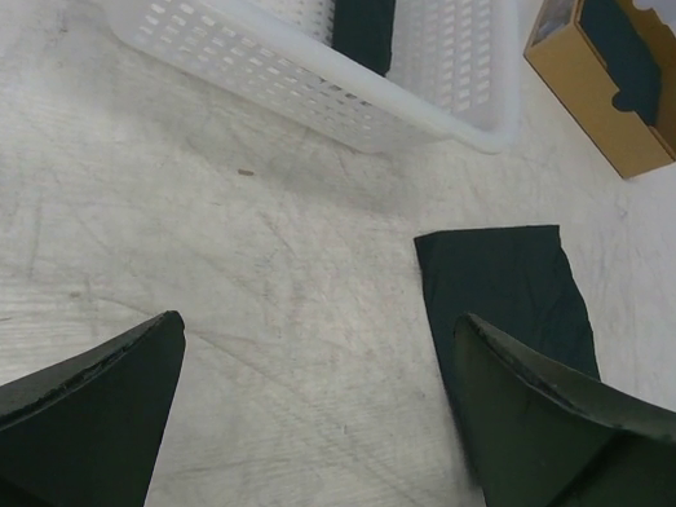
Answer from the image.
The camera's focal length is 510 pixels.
(1) whats closer to the camera the spot at pixel (626, 420) or the spot at pixel (516, 38)
Solution: Going with the spot at pixel (626, 420).
(2) How far is the spot at pixel (286, 461) from where the picture was taken? No need to be exact.
Solution: About 286 mm.
(3) The spot at pixel (332, 166) and the spot at pixel (600, 388): which of them is farther from the lens?
Solution: The spot at pixel (332, 166), it's more distant.
(4) farther from camera: the spot at pixel (287, 327) or the spot at pixel (540, 383)?
Solution: It's the spot at pixel (287, 327).
(5) Let me check the distance from the spot at pixel (626, 420) to the spot at pixel (287, 327). No need to be exact.
Solution: My estimate is 247 mm.
